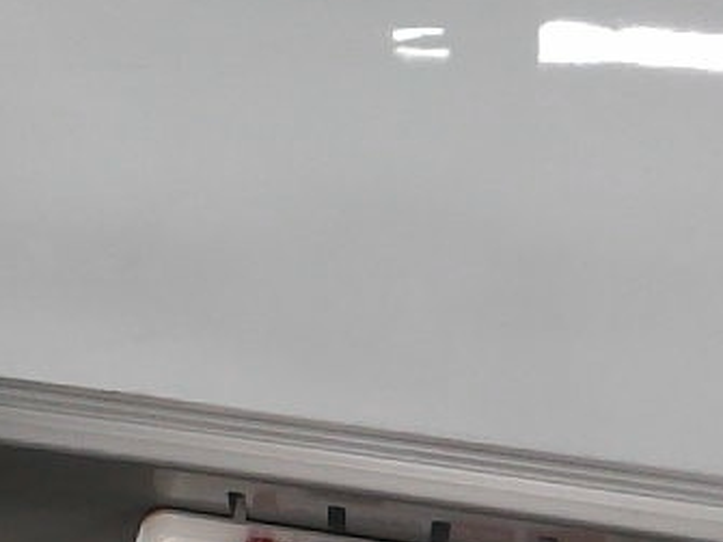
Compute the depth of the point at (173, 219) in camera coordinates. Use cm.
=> 27.7 cm
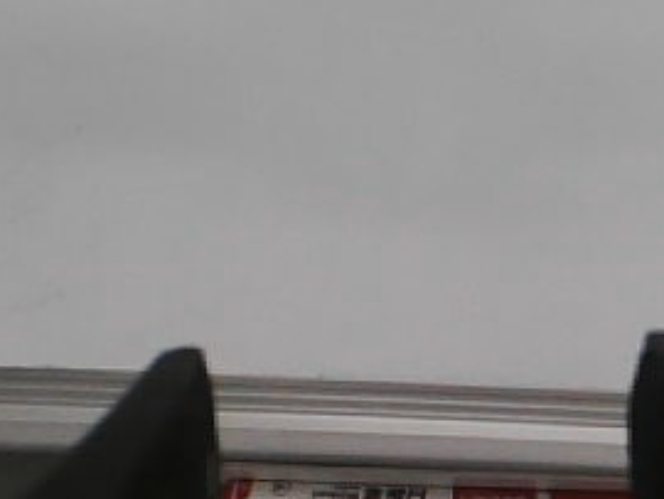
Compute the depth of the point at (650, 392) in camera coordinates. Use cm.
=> 10.8 cm
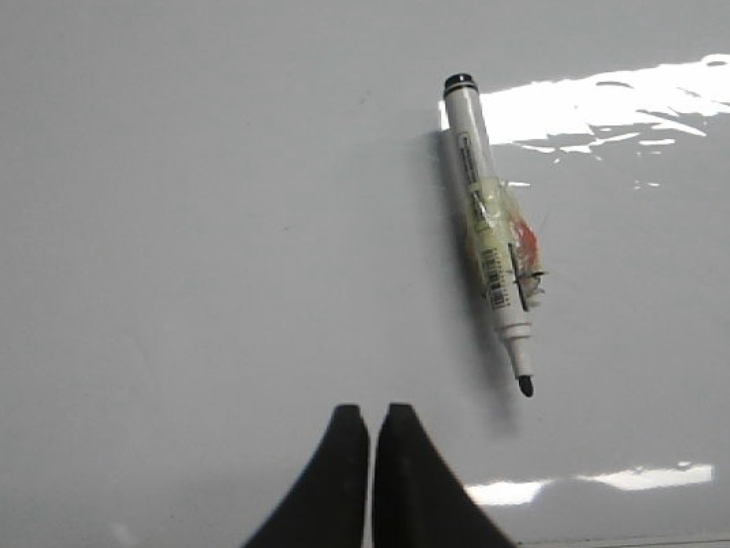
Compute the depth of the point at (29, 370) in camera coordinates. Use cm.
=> 27.7 cm
